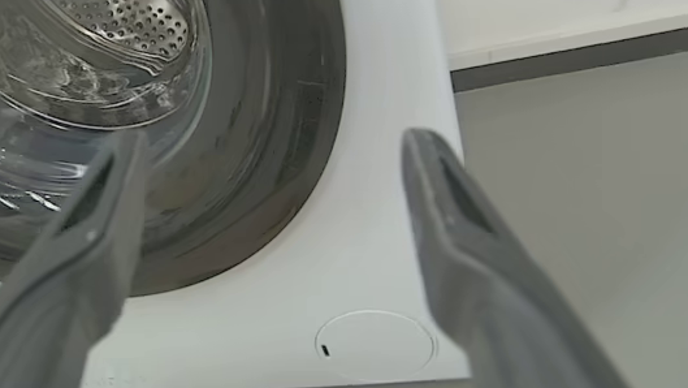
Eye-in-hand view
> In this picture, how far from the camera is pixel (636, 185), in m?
approximately 0.881 m
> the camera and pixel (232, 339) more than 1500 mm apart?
nope
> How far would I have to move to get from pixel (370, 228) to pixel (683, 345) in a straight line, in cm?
approximately 36.5 cm
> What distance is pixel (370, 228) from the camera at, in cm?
approximately 56.2 cm
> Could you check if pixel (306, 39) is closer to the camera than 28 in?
yep
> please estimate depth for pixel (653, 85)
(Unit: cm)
approximately 103.3 cm
